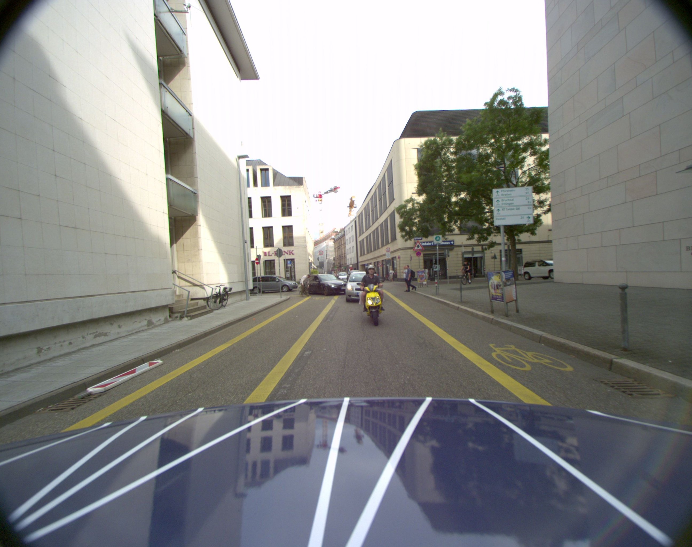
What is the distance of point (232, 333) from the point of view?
760cm

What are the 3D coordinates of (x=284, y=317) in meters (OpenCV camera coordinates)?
(-2.53, 1.66, 9.81)

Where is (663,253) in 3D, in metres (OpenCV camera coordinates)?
(11.25, -0.81, 8.66)

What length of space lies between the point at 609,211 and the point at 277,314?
1496 centimetres

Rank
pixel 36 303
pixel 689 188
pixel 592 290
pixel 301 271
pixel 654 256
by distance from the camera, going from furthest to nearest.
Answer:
pixel 301 271, pixel 592 290, pixel 654 256, pixel 689 188, pixel 36 303

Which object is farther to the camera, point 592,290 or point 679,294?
point 592,290

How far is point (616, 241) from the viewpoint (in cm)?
1016

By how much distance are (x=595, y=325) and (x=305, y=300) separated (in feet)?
41.9

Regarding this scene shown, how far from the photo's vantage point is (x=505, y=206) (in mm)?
6511

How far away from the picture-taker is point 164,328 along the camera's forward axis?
25.9ft

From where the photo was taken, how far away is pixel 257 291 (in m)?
22.1

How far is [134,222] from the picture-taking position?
6.90 metres

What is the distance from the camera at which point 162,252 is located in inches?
313

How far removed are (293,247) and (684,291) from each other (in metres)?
28.4

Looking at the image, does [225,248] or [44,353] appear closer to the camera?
[44,353]

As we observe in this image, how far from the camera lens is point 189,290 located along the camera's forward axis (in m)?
10.2

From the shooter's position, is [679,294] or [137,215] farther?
[679,294]

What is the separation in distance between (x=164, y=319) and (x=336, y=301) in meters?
7.70

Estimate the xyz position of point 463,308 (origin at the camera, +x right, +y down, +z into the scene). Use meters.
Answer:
(4.37, 1.20, 9.19)

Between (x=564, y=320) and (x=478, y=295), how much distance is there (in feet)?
18.7

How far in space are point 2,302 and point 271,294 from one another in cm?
1784

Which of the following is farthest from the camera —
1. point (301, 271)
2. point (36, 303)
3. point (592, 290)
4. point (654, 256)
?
point (301, 271)

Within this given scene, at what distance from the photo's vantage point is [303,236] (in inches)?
1174
